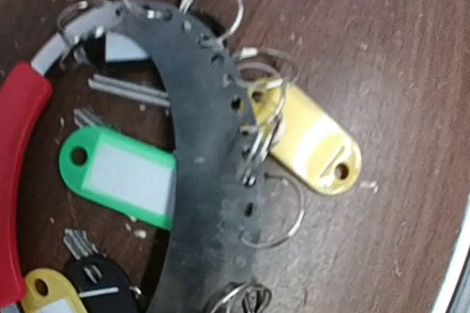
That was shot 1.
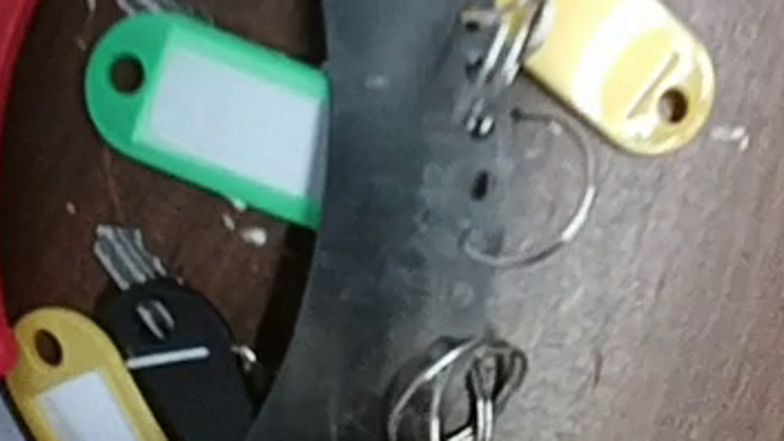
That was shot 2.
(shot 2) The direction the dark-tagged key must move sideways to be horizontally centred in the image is right.
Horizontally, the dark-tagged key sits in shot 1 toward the left.
